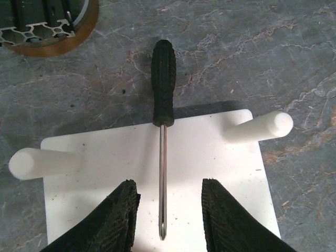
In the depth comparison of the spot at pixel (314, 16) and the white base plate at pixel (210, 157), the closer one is the white base plate at pixel (210, 157).
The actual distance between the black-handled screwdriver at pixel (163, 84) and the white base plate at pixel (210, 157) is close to 2.5 in.
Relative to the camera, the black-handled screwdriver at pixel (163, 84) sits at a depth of 5.8 in.
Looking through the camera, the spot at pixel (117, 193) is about 3.2 in away.
